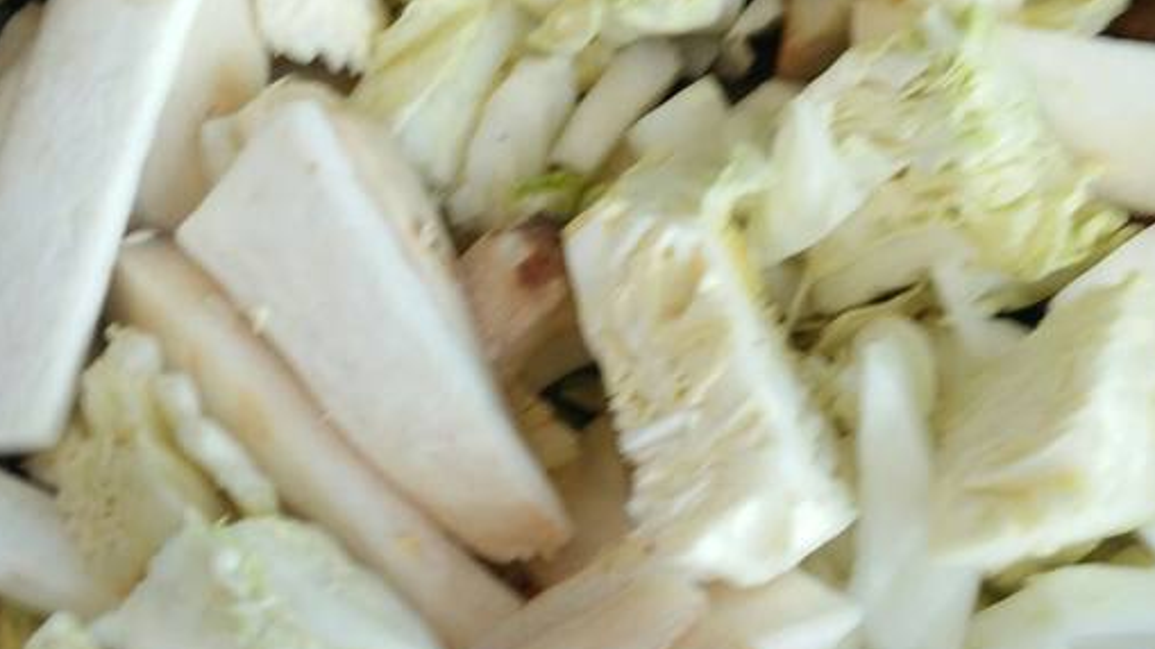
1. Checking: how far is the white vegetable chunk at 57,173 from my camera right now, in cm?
~42.5 centimeters
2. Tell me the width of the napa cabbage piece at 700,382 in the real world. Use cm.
~2.8 centimeters
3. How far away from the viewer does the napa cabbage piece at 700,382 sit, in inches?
~16.3 inches
